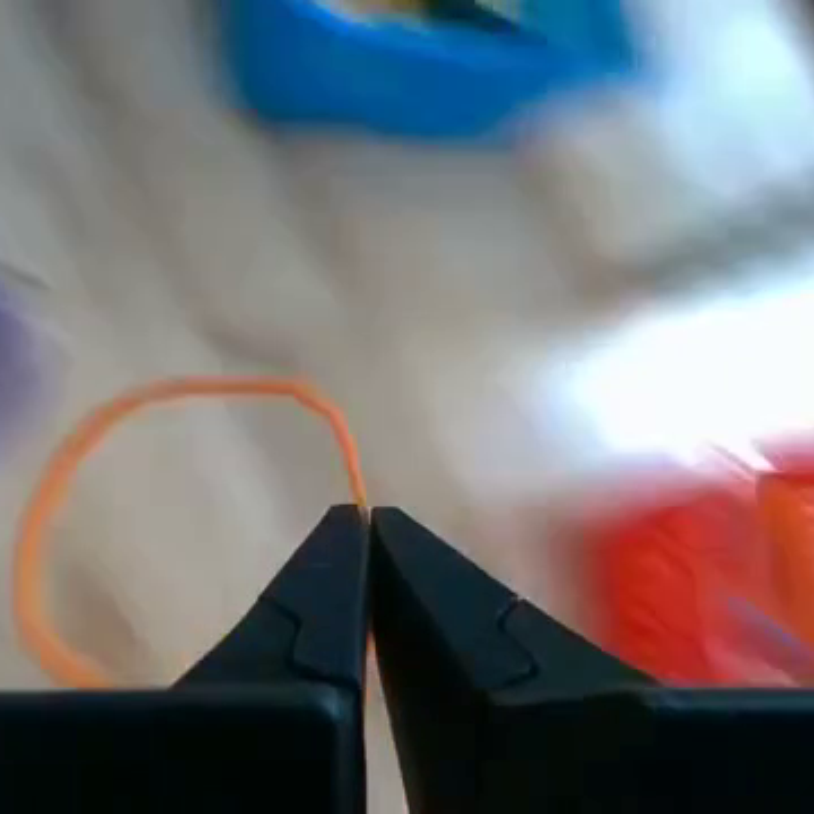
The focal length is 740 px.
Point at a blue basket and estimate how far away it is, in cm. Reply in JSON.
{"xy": [417, 80], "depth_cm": 17.7}
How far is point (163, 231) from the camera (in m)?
0.186
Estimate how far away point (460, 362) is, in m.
0.219
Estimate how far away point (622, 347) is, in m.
0.253
